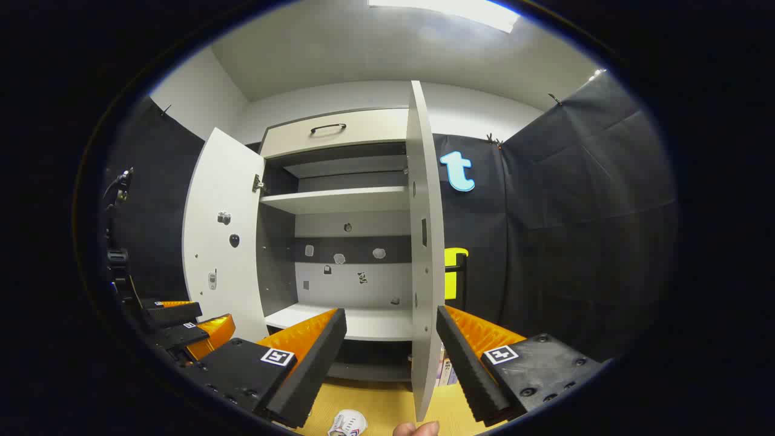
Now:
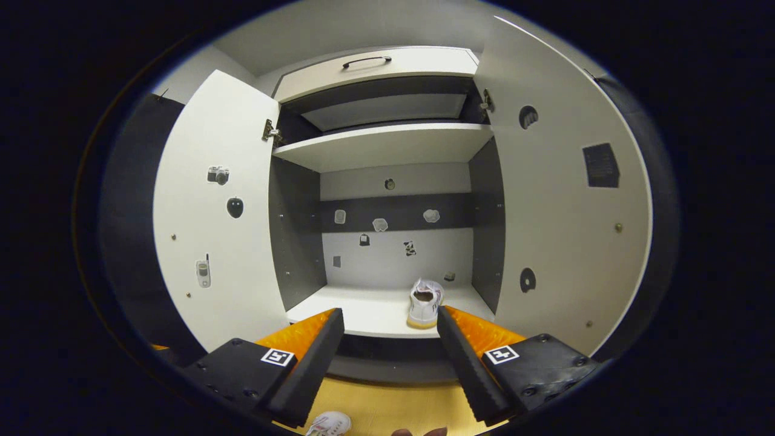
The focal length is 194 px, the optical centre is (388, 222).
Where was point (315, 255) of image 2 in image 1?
[289, 279]
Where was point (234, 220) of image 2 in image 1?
[233, 249]
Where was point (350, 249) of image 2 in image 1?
[316, 276]
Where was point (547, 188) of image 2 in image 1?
[419, 242]
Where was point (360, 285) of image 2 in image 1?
[323, 305]
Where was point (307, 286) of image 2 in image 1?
[282, 301]
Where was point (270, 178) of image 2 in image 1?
[258, 221]
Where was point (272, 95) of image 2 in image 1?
[259, 150]
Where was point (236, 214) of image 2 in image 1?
[234, 245]
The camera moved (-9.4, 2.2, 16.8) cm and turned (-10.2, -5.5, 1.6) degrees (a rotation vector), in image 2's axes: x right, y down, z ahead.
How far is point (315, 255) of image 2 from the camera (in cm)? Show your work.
Same point in image 1: (289, 279)
Lens distortion: too large to triangulate
Depth ~ 58.8 cm
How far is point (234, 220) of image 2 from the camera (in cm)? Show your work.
Same point in image 1: (233, 249)
Lens distortion: too large to triangulate
Depth ~ 25.9 cm
